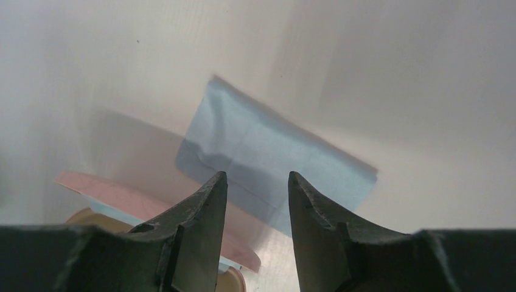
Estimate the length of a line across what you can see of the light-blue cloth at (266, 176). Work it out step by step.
Real span: about 7.6 cm
Edge pixels: (246, 211), (295, 127)
Span in pixels = sqrt((295 - 246)^2 + (211 - 127)^2) = 97 px
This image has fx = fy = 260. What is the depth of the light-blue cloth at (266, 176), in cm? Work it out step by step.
Depth = focal length * real span / span in pixels = 260 * 7.6 / 97 = 20.4 cm
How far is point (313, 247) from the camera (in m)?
0.078
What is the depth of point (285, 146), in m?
0.189
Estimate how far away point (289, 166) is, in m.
0.191
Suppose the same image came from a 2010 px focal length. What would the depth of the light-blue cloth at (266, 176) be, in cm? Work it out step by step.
Depth = focal length * real span / span in pixels = 2010 * 7.6 / 97 = 157.5 cm
